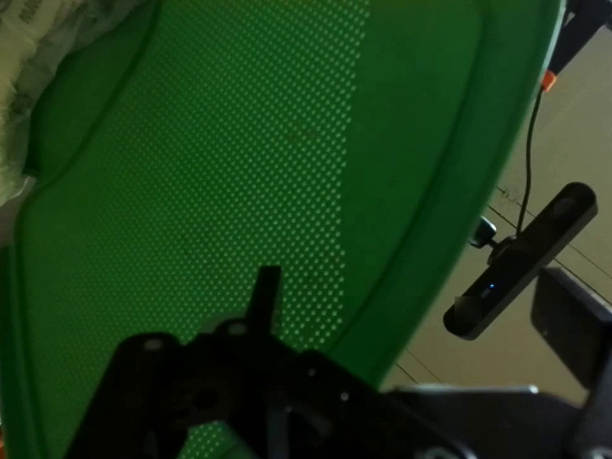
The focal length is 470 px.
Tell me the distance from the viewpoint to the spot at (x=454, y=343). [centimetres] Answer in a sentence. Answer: The z-distance from the camera to the spot at (x=454, y=343) is 113.4 cm.
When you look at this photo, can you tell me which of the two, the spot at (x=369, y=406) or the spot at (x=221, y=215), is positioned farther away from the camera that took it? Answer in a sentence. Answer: Depth comparison of the spot at (x=369, y=406) and the spot at (x=221, y=215): the farther is the spot at (x=221, y=215).
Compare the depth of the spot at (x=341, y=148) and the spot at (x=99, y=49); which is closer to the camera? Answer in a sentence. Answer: Comparing the spot at (x=341, y=148) and the spot at (x=99, y=49), the smaller distance from the camera belongs to the spot at (x=341, y=148).
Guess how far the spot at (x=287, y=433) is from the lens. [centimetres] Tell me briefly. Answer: The depth of the spot at (x=287, y=433) is 10.0 cm.
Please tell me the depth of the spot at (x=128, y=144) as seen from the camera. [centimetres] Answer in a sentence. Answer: The distance between the lens and the spot at (x=128, y=144) is 21.3 cm.
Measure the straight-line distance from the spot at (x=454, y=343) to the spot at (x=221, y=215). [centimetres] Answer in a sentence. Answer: The spot at (x=454, y=343) and the spot at (x=221, y=215) are 106.9 cm apart.
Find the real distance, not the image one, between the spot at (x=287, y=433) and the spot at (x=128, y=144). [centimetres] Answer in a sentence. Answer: Between the spot at (x=287, y=433) and the spot at (x=128, y=144), the distance is 15.9 cm.
